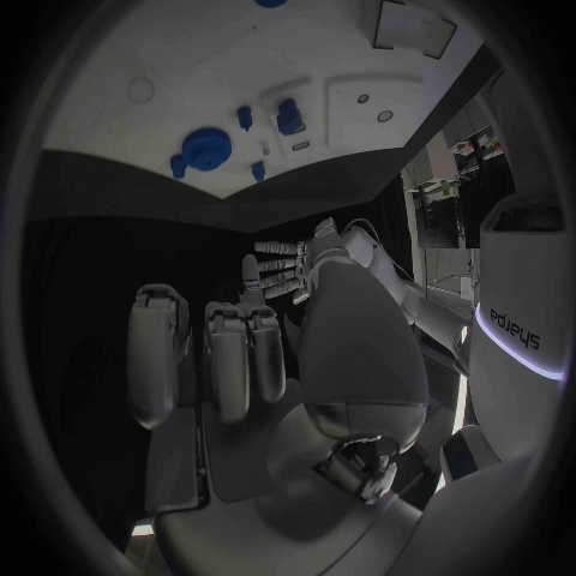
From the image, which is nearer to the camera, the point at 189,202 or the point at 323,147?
the point at 323,147

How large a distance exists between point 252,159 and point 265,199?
192mm

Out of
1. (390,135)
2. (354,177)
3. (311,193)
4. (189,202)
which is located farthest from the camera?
(311,193)

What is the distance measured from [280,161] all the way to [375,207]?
128.4cm

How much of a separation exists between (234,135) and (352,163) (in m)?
0.25

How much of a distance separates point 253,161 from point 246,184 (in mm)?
71

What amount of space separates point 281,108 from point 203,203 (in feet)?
0.84

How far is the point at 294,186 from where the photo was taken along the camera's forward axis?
36.4cm

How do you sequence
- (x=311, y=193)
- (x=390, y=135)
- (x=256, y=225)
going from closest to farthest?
(x=390, y=135) → (x=311, y=193) → (x=256, y=225)

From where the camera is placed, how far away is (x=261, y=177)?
234mm

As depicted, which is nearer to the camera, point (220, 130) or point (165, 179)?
point (220, 130)

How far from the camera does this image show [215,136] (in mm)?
137

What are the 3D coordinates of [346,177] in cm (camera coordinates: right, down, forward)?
(15.7, -22.5, 35.2)

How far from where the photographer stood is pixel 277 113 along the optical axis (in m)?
0.13

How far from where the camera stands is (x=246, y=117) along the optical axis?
0.413 feet

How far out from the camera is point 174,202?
10.05 inches

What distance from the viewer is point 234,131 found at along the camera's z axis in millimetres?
151

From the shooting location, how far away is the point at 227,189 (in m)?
0.28

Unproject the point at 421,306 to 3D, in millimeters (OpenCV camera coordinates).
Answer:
(459, 49, 420)

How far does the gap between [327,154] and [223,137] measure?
179 mm

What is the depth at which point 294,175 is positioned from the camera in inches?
12.18

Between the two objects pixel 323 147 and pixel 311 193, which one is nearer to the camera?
pixel 323 147

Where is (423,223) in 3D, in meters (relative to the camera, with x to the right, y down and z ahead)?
(1.341, -0.498, 1.165)
